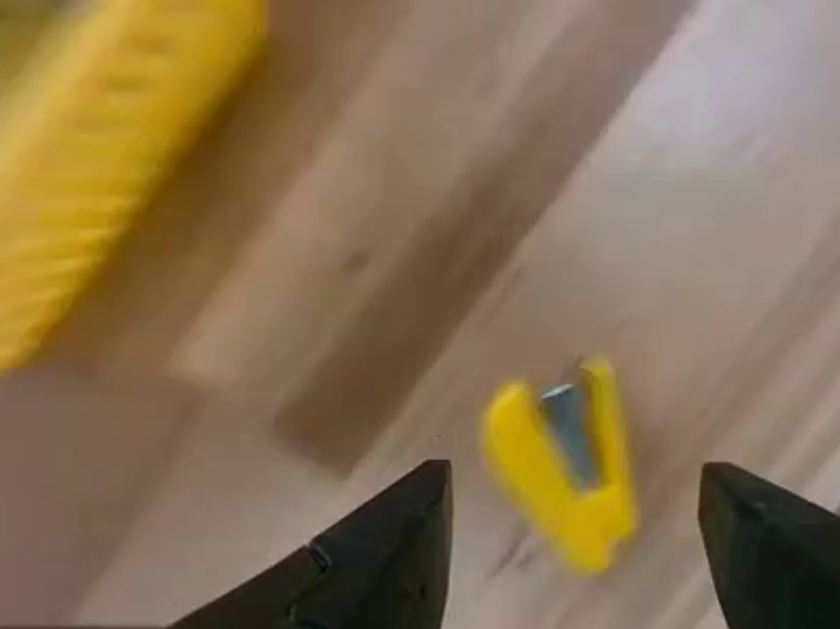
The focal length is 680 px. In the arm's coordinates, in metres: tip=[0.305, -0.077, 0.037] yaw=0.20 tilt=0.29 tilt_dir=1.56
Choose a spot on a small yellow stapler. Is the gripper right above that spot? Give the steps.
Small yellow stapler: at (563, 460)
Spot straight below the gripper: (553, 464)
Error right in the image ≈ 0.002 m
Error up in the image ≈ 0.001 m
Image right, in the arm's axes = (cos(yaw), sin(yaw)) = (cos(0.20), sin(0.20)) = (0.980, 0.199)
Image up, in the arm's axes = (-sin(yaw), cos(yaw)) = (-0.199, 0.980)
Move = error right × image right + error up × image up = 0.002 × (0.980, 0.199) + 0.001 × (-0.199, 0.980) = (0.002, 0.001) m
Goal = tip + move = (0.305, -0.077) + (0.002, 0.001) = (0.307, -0.076) m
Length of the move = √(0.002² + 0.001²) = 0.002 m
Lined up (within 0.02 m)? 0.002 < 0.02, so yes
